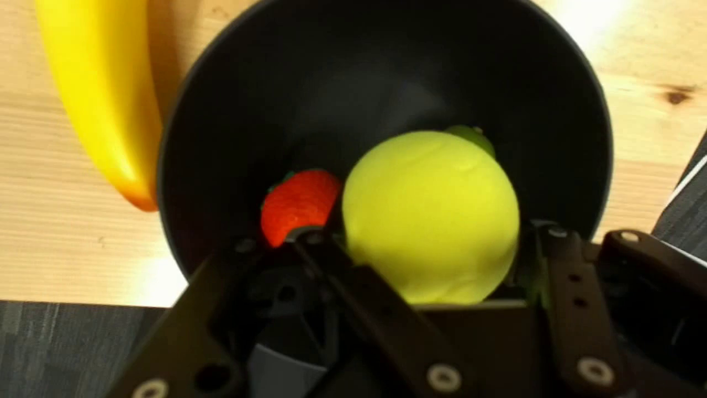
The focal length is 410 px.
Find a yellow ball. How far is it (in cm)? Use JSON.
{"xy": [430, 213], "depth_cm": 12.3}
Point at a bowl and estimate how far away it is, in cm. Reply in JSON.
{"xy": [353, 66], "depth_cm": 22.1}
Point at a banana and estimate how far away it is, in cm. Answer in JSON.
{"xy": [103, 94], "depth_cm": 20.3}
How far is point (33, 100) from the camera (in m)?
0.24
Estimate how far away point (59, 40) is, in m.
0.19
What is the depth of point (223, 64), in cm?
16.8
